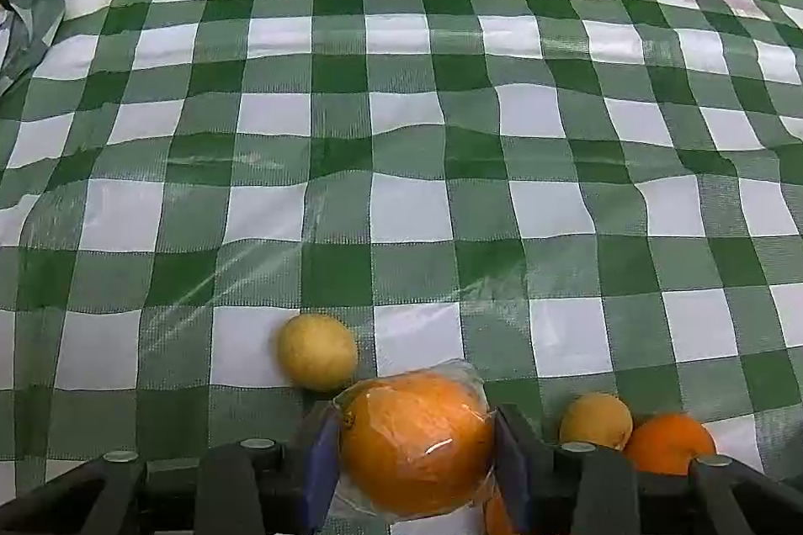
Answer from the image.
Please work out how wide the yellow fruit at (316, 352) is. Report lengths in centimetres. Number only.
2.9

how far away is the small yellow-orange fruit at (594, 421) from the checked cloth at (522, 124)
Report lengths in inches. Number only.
5.7

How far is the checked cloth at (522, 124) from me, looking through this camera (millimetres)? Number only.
289

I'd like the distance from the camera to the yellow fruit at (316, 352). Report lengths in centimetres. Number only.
20.5

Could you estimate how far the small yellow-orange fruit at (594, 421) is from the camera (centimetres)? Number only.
20.9

